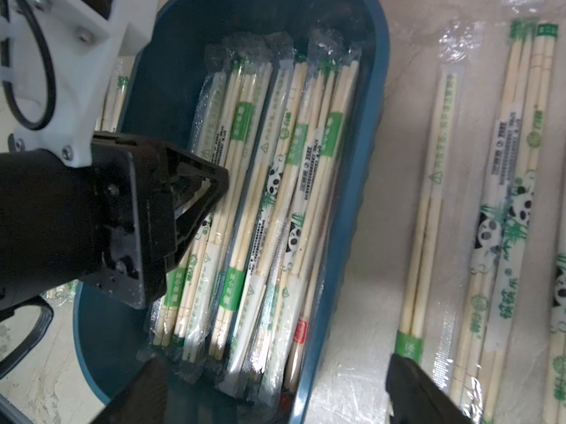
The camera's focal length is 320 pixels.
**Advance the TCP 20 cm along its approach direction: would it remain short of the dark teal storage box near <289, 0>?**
No

